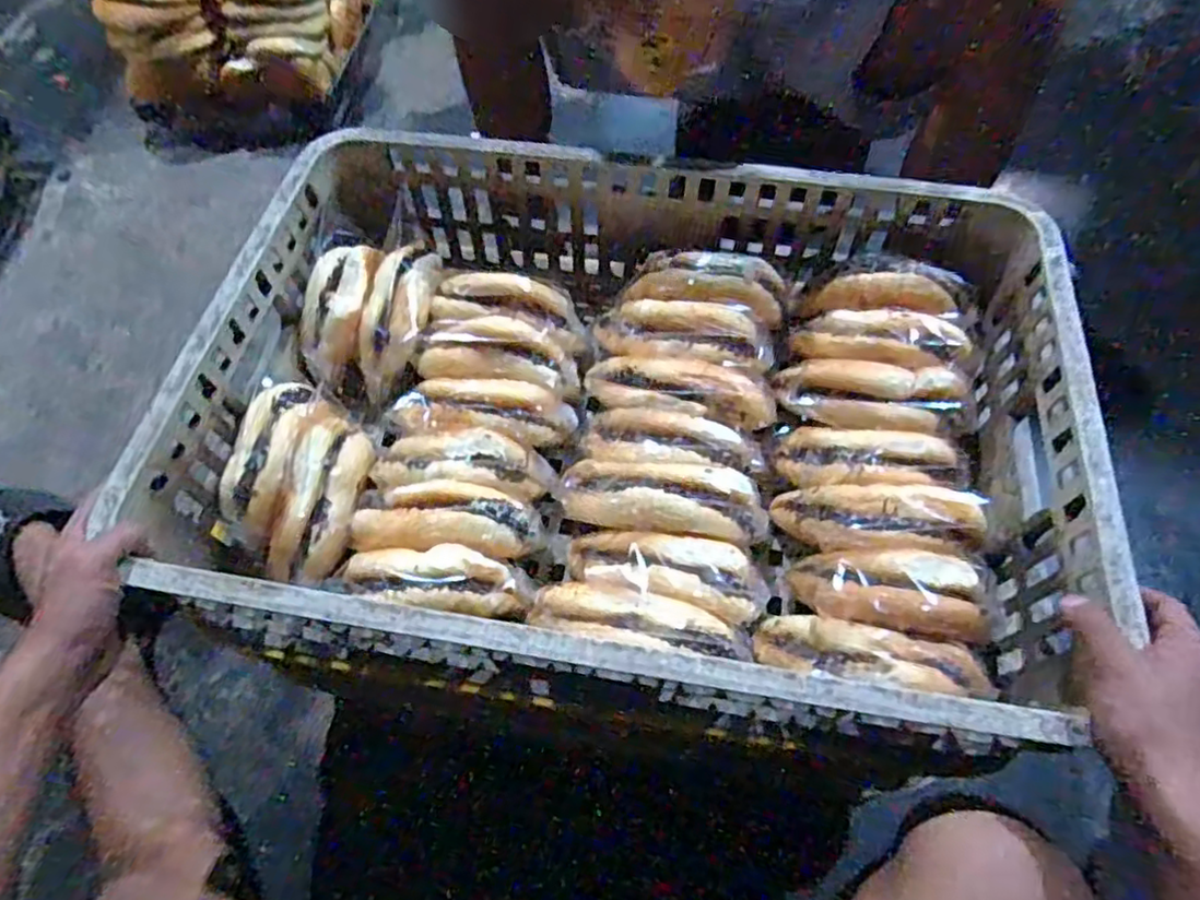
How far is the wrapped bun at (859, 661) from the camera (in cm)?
45.7
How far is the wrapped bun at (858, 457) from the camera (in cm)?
54.6
